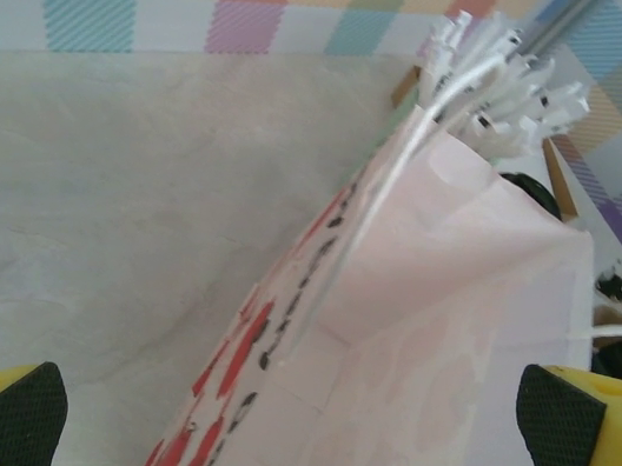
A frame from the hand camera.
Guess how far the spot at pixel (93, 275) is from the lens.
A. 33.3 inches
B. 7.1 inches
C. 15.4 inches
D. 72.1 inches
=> C. 15.4 inches
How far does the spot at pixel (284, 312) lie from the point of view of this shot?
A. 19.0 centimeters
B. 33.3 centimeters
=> A. 19.0 centimeters
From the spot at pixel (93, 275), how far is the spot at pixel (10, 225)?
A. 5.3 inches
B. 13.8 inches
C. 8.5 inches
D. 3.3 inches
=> D. 3.3 inches
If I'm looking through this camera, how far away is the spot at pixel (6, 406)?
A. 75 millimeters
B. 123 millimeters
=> A. 75 millimeters
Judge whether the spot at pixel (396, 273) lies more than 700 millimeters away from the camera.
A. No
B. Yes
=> A. No
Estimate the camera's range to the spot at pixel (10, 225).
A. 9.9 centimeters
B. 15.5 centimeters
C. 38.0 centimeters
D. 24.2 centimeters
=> C. 38.0 centimeters
